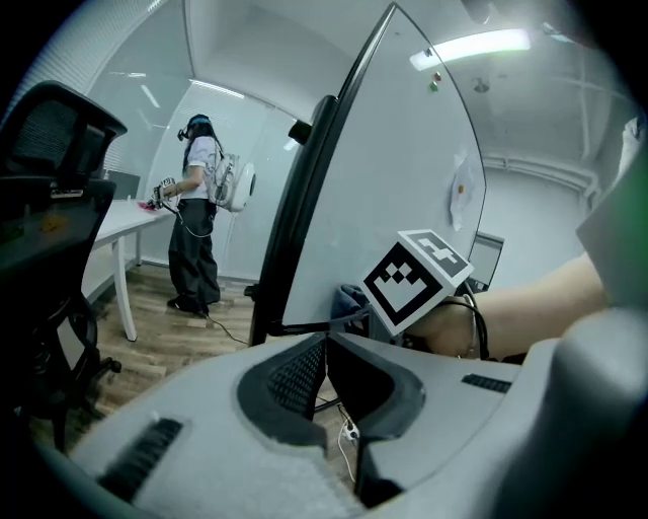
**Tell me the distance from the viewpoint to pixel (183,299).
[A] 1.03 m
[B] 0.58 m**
A

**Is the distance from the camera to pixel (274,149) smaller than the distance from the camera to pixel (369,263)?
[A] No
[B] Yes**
A

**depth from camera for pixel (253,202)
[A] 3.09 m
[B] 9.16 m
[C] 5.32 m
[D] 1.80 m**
D

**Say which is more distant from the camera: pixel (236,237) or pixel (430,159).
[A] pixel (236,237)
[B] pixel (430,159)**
A

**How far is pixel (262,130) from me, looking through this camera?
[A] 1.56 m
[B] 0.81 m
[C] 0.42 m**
A

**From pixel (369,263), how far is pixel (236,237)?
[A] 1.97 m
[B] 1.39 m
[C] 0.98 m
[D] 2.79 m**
A

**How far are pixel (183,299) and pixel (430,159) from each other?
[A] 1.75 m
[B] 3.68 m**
A

